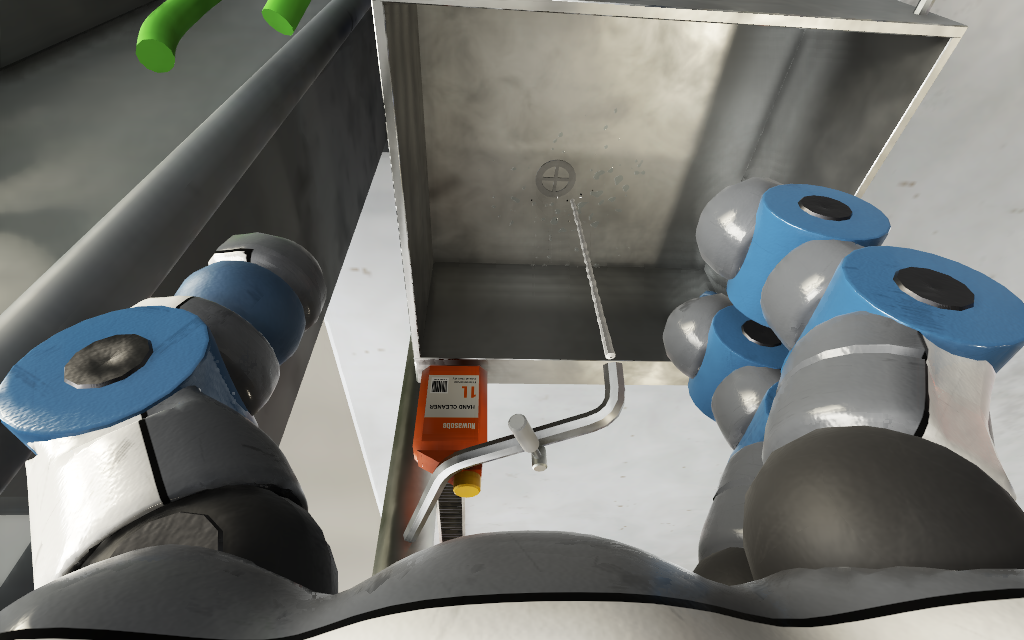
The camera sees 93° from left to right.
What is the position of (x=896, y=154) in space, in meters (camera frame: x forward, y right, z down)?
(1.370, 1.089, -0.469)

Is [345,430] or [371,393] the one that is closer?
[371,393]

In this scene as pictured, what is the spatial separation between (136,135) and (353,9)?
293mm

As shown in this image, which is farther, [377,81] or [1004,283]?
[1004,283]

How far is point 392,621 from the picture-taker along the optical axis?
1.29 inches

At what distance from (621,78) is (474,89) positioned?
0.202 meters

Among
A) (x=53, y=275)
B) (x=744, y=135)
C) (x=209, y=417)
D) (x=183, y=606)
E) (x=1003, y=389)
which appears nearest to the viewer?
(x=183, y=606)

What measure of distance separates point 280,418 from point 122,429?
60.1 cm

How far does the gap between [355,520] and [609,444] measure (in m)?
1.601

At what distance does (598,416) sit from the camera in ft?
1.649

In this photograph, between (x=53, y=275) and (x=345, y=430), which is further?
(x=345, y=430)

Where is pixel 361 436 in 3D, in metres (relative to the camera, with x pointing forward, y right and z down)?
(2.259, -0.703, 0.544)

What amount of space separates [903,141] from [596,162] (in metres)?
1.156

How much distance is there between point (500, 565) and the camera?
0.037 m

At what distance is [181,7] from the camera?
0.380 metres

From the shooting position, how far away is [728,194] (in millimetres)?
97

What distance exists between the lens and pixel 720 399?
0.342 feet

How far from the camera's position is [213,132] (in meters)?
0.304

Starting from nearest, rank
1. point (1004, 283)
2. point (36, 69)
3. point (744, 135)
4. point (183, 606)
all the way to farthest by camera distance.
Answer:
1. point (183, 606)
2. point (36, 69)
3. point (744, 135)
4. point (1004, 283)

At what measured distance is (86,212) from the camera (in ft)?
1.142

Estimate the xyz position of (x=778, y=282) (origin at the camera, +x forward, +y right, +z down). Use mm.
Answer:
(84, 46, -6)

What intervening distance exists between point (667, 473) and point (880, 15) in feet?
8.176

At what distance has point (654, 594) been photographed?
0.113 feet
